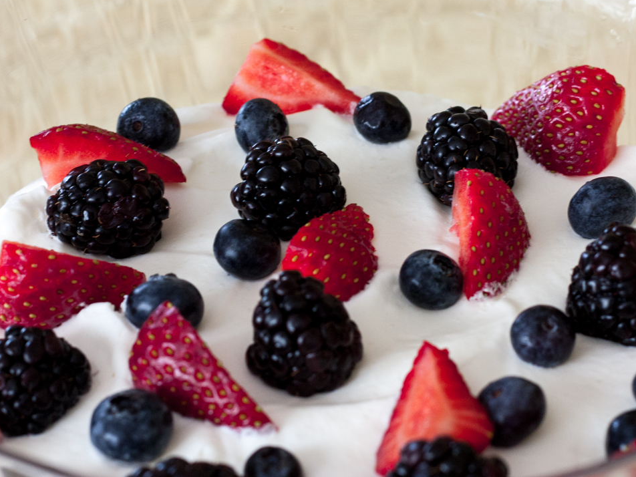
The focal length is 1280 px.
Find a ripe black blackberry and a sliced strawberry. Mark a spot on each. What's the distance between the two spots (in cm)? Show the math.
Ripe black blackberry: pixel (302, 337), depth ≈ 22.5 cm
Sliced strawberry: pixel (52, 286), depth ≈ 25.4 cm
Offset across the image ≈ 5.1 cm
Depth offset = 25.4 − 22.5 = 2.9 cm
Total distance = √(offset across the image² + depth offset²) = √(5.1² + 2.9²) = 5.9 cm
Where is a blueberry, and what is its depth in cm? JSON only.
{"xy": [131, 426], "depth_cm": 22.3}
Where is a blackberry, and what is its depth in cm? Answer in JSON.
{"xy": [109, 209], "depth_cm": 26.3}
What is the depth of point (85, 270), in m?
0.256
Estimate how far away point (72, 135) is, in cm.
28.8
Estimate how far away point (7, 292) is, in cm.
25.3
